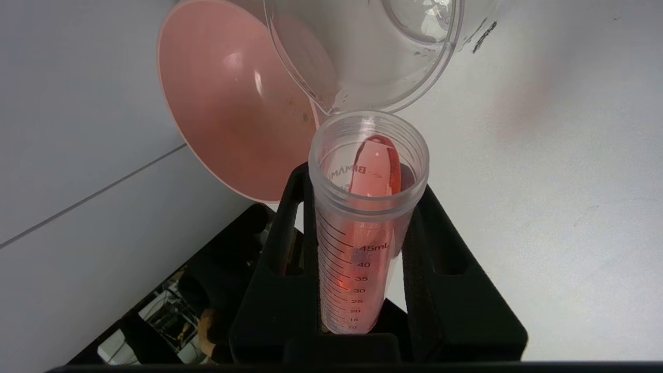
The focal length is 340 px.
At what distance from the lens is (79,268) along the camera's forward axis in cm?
41.0

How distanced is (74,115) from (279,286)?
30.4 cm

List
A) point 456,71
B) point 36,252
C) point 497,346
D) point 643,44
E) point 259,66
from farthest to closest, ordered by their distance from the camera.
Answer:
point 36,252
point 259,66
point 456,71
point 643,44
point 497,346

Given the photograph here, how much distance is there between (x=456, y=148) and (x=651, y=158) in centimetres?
10.7

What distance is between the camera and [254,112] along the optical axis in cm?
30.3

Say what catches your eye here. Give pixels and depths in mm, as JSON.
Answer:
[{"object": "pink bowl", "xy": [227, 103], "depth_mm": 293}]

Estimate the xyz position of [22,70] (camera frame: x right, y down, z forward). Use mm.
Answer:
(-214, -79, 231)

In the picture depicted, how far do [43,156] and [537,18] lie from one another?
1.237ft

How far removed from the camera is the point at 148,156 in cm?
39.5

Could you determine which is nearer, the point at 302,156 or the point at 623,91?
the point at 623,91

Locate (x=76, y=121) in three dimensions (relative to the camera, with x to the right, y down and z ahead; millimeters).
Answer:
(-219, -54, 288)

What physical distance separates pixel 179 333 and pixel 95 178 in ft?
6.920

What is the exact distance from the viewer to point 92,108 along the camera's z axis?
29.5cm

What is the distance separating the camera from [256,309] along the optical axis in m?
0.070

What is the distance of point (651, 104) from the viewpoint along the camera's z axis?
6.86 inches

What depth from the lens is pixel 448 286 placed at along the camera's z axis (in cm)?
7.4

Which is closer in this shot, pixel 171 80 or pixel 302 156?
pixel 171 80

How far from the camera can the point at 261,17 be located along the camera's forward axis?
18.3 cm
